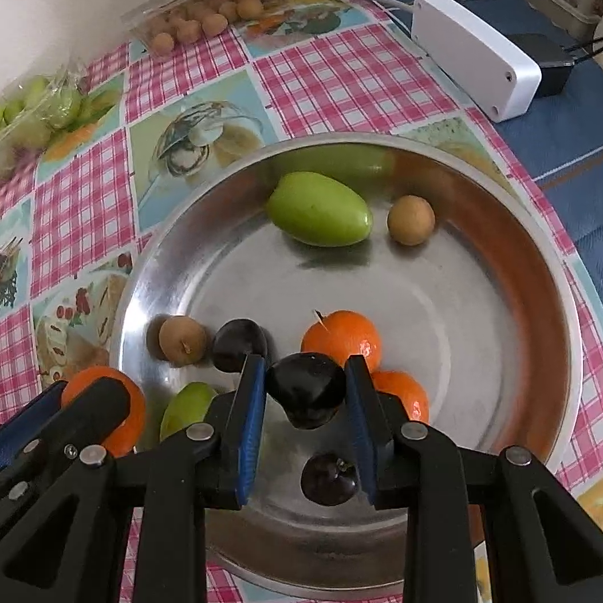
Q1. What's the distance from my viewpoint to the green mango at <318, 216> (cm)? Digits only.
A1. 16.8

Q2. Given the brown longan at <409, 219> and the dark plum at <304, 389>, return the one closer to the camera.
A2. dark plum

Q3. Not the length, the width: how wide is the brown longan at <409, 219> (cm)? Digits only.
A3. 2.5

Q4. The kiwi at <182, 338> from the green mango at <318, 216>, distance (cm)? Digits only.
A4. 9.1

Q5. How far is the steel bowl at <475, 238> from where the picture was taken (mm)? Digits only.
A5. 167

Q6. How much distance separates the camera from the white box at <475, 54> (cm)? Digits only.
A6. 17.9

